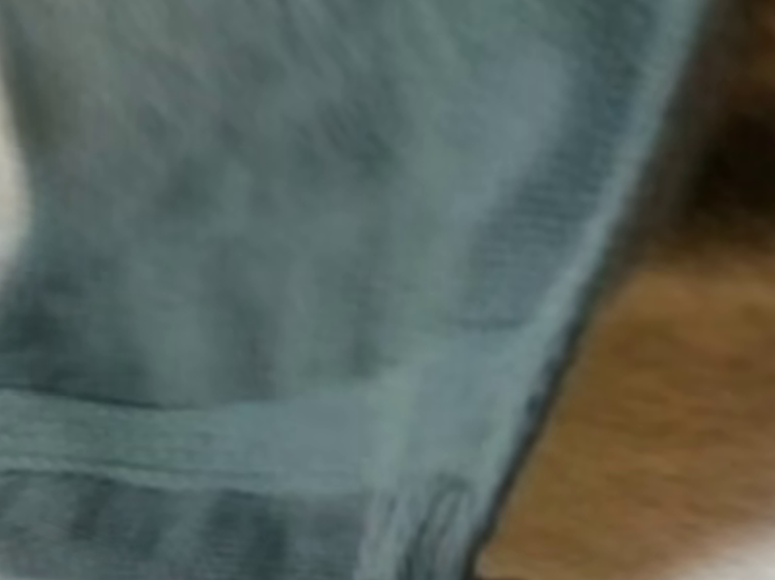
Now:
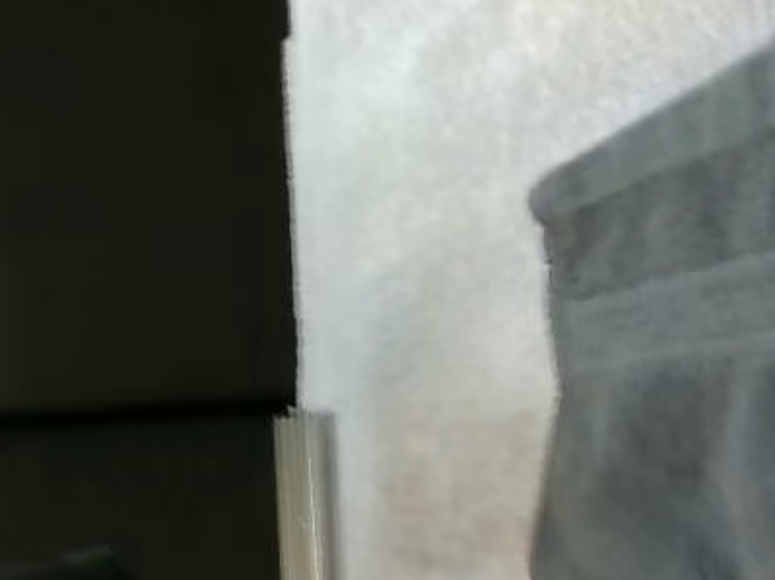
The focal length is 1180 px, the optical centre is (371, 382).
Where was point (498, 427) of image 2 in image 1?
out of view
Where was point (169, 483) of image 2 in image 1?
out of view
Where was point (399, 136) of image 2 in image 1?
out of view
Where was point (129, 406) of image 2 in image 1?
out of view
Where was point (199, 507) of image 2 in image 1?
out of view
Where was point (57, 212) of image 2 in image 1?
out of view
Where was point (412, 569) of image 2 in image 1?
out of view
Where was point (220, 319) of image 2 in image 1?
out of view
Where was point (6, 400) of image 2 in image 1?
out of view
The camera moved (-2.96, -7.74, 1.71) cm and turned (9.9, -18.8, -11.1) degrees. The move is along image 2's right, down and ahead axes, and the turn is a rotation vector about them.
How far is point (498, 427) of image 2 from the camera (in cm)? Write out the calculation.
In image 1: out of view, so can't triangulate
Depth by eye ≈ 44.9 cm
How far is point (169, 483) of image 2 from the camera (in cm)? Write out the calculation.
In image 1: out of view, so can't triangulate
Depth by eye ≈ 120.5 cm
